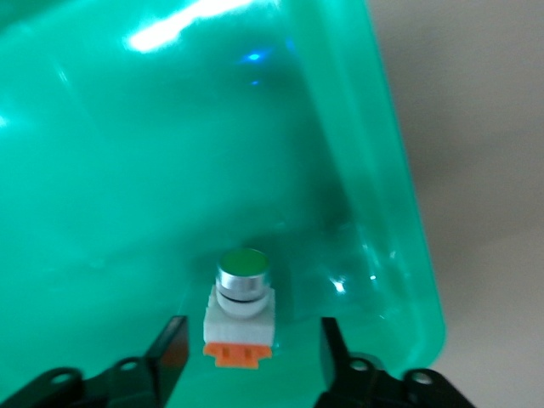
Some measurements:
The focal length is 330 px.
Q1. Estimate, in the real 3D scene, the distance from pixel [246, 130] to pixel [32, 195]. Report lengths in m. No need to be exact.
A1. Close to 0.11 m.

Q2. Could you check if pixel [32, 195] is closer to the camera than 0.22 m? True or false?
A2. true

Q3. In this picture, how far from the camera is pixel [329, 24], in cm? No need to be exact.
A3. 11 cm.

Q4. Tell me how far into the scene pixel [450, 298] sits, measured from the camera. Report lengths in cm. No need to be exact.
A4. That's 20 cm.

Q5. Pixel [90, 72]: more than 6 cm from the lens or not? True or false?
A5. true

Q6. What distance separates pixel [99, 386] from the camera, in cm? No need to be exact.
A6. 11 cm or so.

